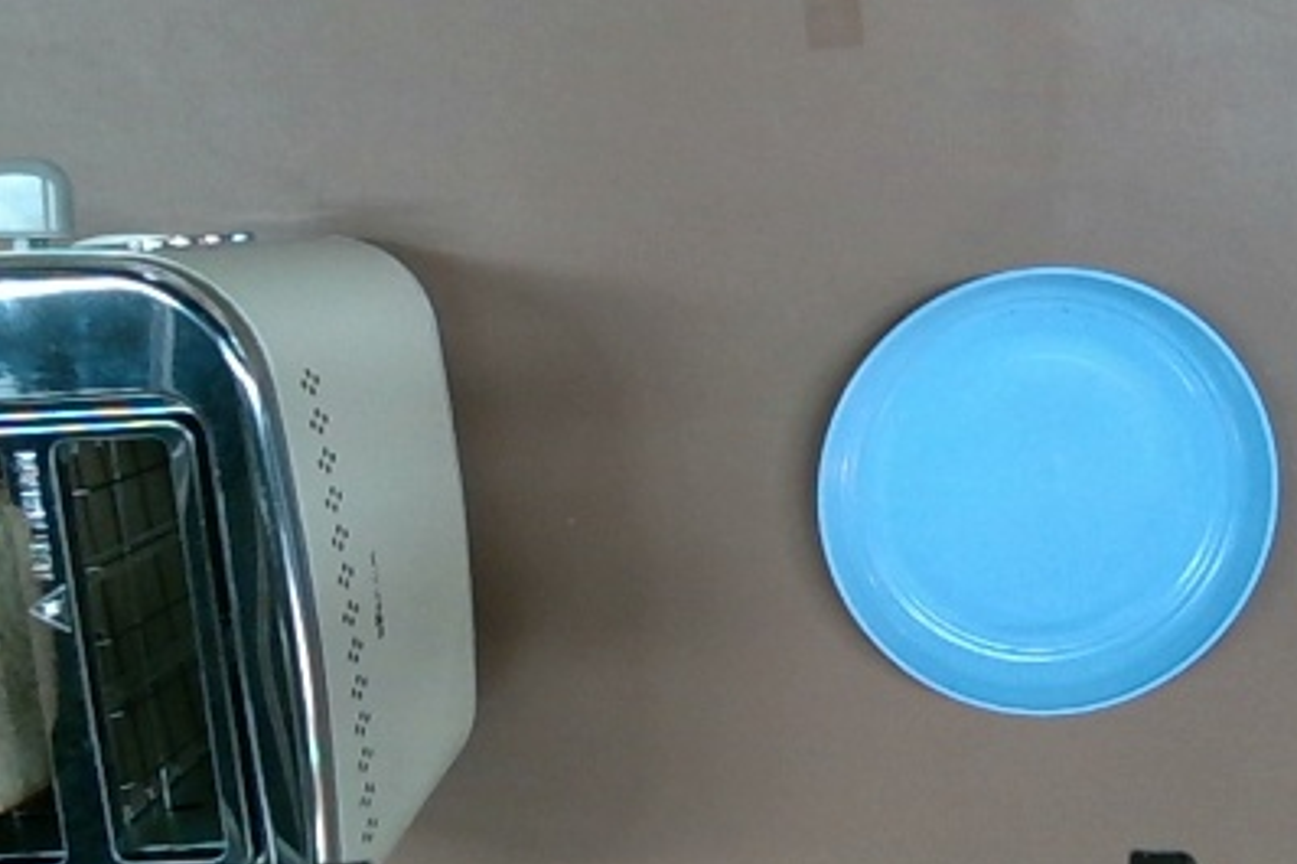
[request] To find the blue plate at <1050, 467> in a copy of this photo flipped top-to-bottom, should you look on the left or right? Return JSON.
[reply] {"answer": "right"}
[request] Which side of the blue plate at <1050, 467> do I nudge, right or left, so it ends up closer to the middle of the image? Return JSON.
[reply] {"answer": "right"}
